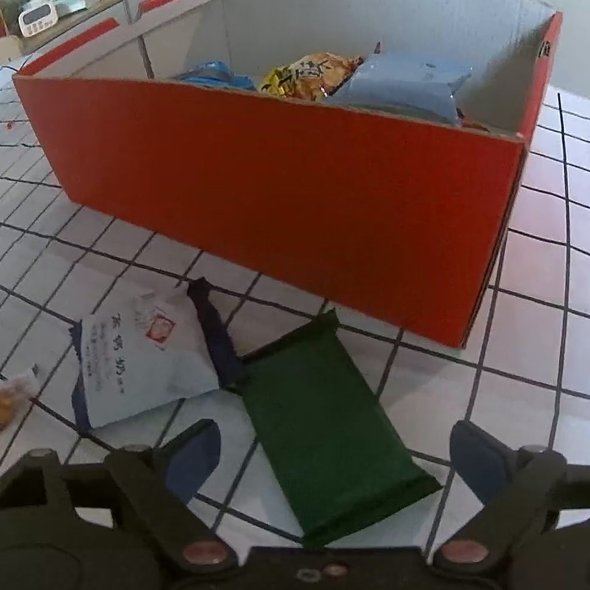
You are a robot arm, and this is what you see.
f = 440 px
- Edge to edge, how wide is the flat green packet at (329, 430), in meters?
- The span of the flat green packet at (329, 430) from edge to edge is 0.049 m.
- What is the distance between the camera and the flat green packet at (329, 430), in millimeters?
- From the viewpoint of this photo, the flat green packet at (329, 430) is 162 mm away.
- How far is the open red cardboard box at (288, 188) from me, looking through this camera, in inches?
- Seen from the camera, the open red cardboard box at (288, 188) lies at a depth of 6.0 in.
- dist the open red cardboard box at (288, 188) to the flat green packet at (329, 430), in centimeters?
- distance from the open red cardboard box at (288, 188) to the flat green packet at (329, 430) is roughly 9.0 cm
